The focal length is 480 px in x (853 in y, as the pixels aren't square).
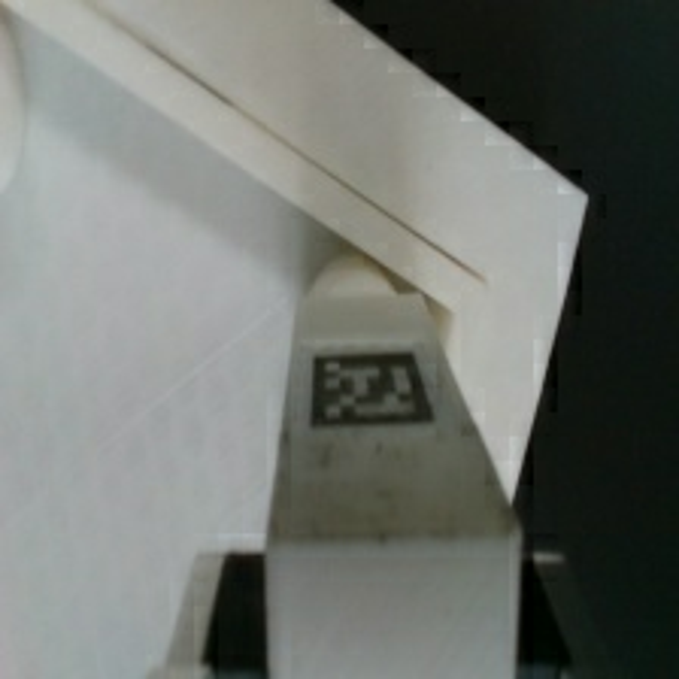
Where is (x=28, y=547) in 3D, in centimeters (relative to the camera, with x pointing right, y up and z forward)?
(-9.8, -3.7, 14.9)

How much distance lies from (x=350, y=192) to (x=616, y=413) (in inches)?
4.11

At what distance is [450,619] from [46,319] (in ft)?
0.430

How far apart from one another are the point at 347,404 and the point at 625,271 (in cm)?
11.8

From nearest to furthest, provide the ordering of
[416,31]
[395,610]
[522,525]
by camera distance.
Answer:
[395,610] → [416,31] → [522,525]

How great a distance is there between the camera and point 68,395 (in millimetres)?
145

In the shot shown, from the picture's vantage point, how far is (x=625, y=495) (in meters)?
0.163

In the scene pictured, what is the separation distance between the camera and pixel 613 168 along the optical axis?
14.9 centimetres

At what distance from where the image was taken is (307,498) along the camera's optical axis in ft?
0.211

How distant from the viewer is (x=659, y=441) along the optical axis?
6.37 inches

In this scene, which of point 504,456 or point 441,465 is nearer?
point 441,465

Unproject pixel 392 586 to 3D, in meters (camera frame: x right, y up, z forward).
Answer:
(0.006, -0.018, 0.060)

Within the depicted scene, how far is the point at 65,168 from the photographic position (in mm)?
136

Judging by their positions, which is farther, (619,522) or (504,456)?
(619,522)

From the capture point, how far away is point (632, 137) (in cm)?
14.8

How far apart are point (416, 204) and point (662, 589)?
12.7 cm

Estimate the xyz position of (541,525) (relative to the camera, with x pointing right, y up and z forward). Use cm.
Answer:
(6.6, -3.6, 16.2)

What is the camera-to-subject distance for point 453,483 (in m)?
0.066

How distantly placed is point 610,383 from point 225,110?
130 millimetres

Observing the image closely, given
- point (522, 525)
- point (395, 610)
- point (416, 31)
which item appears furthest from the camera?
point (522, 525)

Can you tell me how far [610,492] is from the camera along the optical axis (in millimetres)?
163

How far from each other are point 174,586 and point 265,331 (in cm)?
5.6
